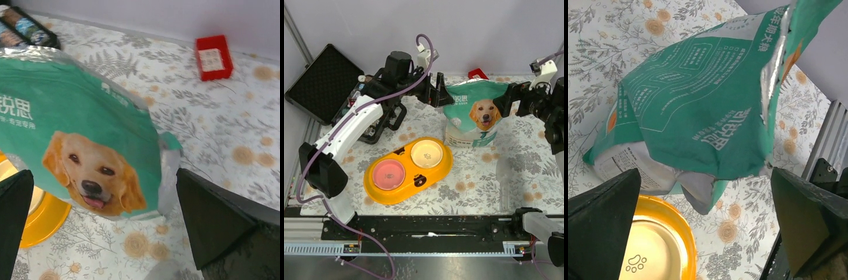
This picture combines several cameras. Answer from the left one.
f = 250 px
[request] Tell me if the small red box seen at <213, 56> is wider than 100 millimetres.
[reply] no
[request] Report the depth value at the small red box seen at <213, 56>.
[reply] 582 millimetres
